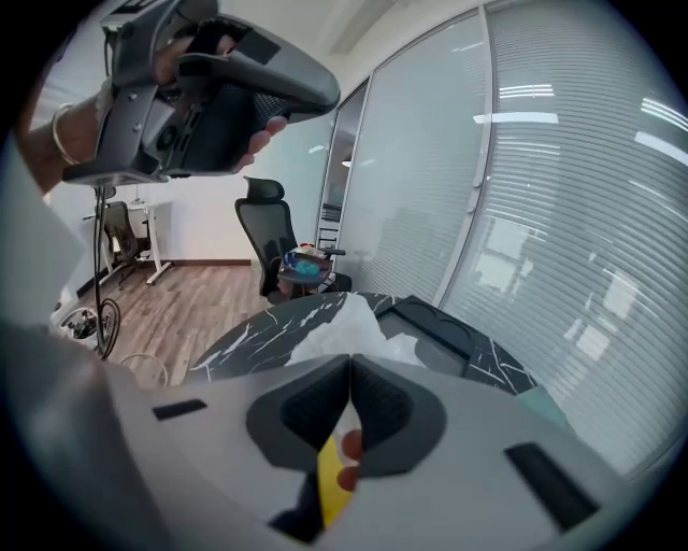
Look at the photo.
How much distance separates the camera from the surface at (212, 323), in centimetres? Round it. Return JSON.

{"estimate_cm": 102}

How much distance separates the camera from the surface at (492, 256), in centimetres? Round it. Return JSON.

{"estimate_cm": 43}

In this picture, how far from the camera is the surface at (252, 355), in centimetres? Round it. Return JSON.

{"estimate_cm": 26}

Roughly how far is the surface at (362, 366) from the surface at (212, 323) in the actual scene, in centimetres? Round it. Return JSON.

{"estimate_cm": 147}

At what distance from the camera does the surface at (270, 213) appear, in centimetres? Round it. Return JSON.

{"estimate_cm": 100}

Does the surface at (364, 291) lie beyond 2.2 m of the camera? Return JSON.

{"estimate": false}

